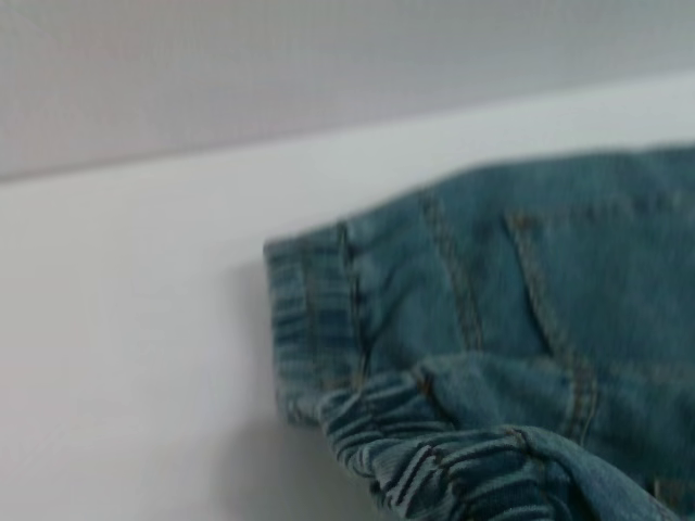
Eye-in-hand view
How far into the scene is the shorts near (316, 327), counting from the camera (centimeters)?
35.2 centimeters

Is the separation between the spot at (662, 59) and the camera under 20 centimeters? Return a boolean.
false

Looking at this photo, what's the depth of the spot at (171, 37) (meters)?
0.366 meters

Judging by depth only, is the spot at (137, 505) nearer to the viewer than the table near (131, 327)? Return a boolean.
true

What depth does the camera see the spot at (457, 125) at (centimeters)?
46.2 centimeters

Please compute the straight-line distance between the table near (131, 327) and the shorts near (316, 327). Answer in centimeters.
10.9 centimeters

